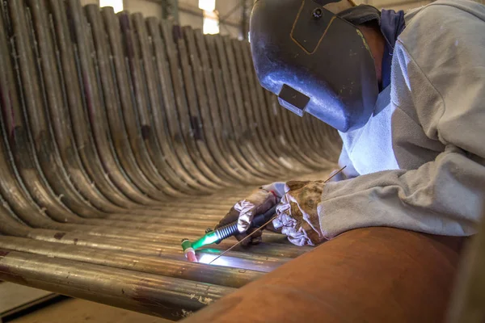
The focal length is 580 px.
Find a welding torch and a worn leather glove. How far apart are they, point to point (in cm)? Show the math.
Welding torch: pixel (222, 233), depth ≈ 98.7 cm
Worn leather glove: pixel (252, 210), depth ≈ 98.1 cm
Gap across the image ≈ 6.4 cm
Depth gap = 98.7 - 98.1 = 0.6 cm
Straight-line distance = √(gap across the image² + depth gap²) = √(6.4² + 0.6²) = 6.4 cm
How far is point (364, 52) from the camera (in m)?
0.875
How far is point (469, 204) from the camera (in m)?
0.721
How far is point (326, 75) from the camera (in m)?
0.876
